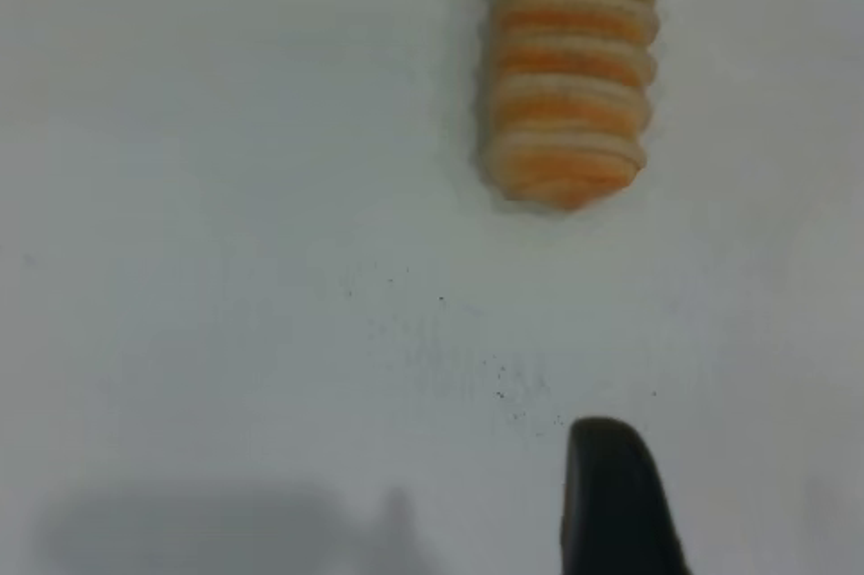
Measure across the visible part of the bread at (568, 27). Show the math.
Physical span: about 6.4 cm
Edge pixels: (488, 20), (656, 35)
Span in the image = sqrt((656 - 488)^2 + (35 - 20)^2) = 169 px
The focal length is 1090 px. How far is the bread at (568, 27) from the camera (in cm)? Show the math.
Distance from the camera = focal length * physical span / span in the image = 1090 * 6.4 / 169 = 41.3 cm
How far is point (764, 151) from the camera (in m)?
0.443
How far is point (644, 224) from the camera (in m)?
0.428
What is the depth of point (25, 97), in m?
0.409
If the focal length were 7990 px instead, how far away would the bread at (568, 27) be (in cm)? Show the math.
Distance from the camera = focal length * physical span / span in the image = 7990 * 6.4 / 169 = 302.6 cm
